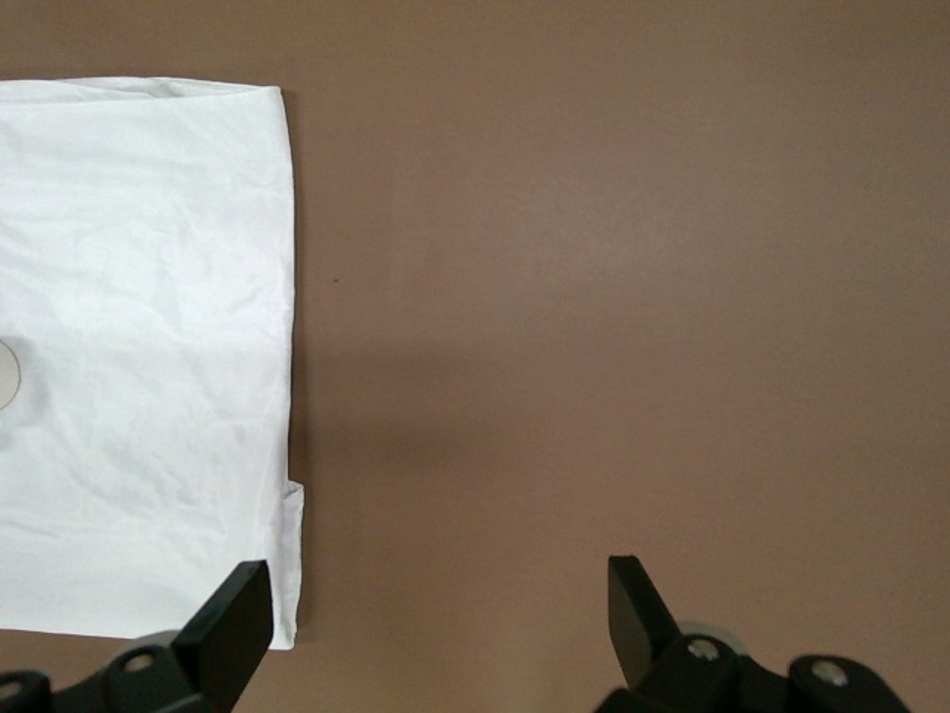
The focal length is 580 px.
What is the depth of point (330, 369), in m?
0.608
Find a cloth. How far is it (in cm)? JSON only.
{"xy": [150, 223], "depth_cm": 58.4}
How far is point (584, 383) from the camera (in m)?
0.593
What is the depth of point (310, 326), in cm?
60.4
